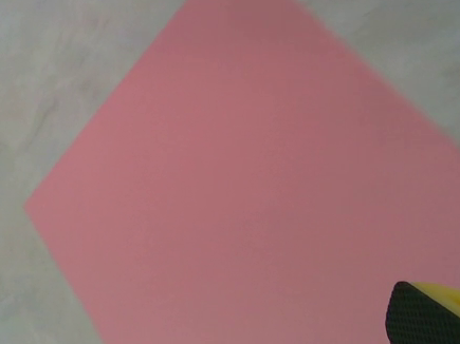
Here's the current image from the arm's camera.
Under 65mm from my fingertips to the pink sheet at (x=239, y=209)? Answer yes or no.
no
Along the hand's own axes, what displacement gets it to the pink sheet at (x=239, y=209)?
right by 26mm / down by 39mm / forward by 93mm
